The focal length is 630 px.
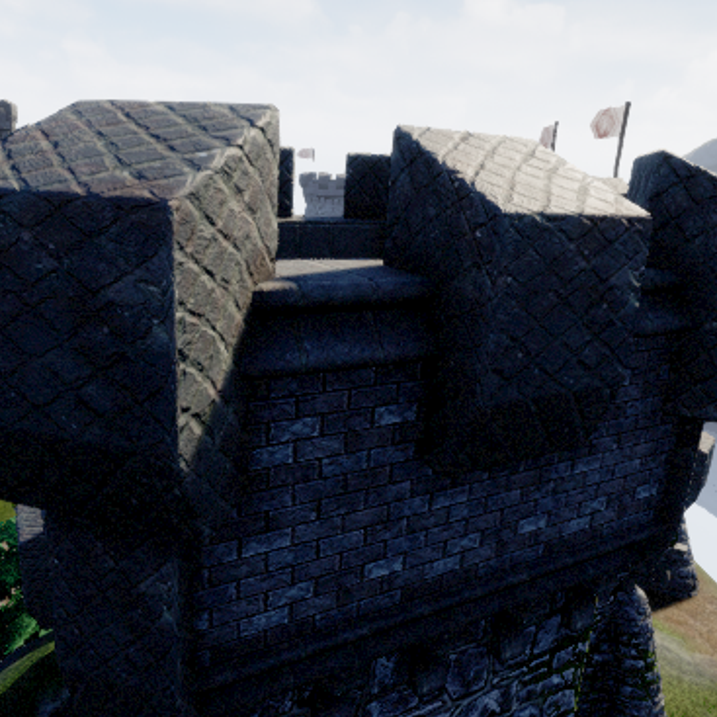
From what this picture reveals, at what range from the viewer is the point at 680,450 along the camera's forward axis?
20.0ft

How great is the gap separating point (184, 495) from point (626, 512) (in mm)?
4552

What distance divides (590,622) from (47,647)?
7766mm

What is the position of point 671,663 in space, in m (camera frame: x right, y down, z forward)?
(10.66, 10.41, 21.68)

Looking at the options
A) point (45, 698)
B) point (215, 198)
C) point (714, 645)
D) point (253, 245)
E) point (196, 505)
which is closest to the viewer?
point (215, 198)

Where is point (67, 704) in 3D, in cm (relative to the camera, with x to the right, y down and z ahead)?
(-392, 465, 826)

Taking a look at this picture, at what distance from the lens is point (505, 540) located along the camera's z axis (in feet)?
17.1

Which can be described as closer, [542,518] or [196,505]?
[196,505]

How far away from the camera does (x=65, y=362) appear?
9.55 feet

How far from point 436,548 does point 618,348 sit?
1983mm

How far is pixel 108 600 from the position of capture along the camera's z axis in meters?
3.72

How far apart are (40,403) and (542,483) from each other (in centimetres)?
389

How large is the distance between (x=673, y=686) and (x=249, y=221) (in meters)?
23.5

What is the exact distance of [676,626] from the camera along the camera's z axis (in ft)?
77.8

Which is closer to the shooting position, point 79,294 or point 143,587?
point 79,294

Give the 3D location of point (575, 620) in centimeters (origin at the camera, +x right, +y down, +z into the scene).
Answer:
(228, 276, 666)

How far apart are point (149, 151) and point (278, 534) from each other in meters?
2.42

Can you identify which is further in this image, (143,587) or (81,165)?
(143,587)

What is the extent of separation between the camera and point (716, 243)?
537cm

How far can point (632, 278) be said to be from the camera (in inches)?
169

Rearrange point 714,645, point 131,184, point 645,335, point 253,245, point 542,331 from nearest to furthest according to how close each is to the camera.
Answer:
point 131,184
point 253,245
point 542,331
point 645,335
point 714,645

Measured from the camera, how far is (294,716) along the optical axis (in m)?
5.19

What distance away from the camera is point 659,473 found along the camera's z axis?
611 centimetres
